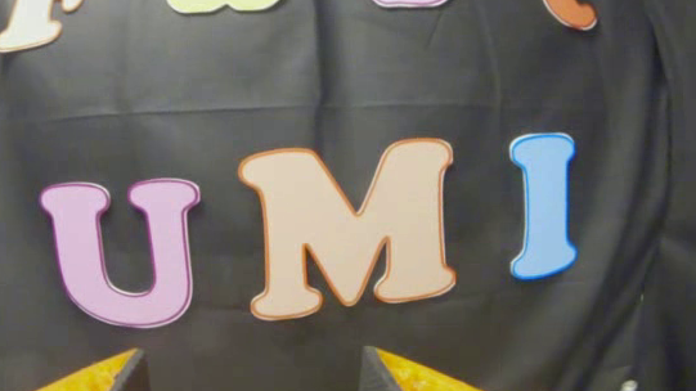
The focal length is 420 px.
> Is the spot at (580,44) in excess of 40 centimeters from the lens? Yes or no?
Yes
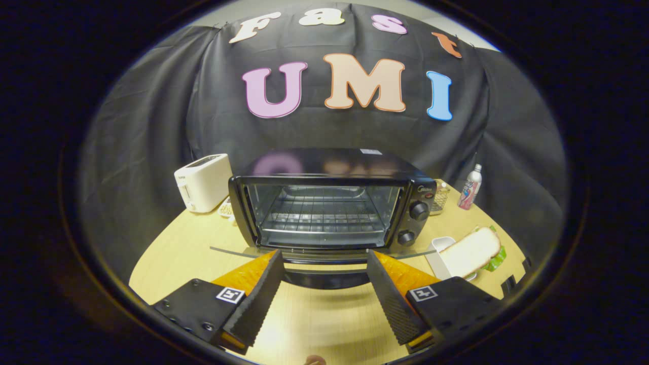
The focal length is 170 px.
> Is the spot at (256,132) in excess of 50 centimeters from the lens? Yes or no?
Yes
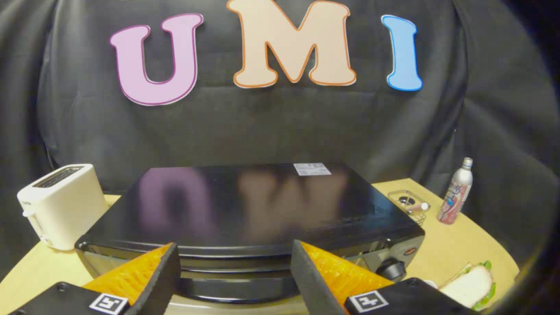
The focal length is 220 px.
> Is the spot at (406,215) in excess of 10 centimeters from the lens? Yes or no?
Yes
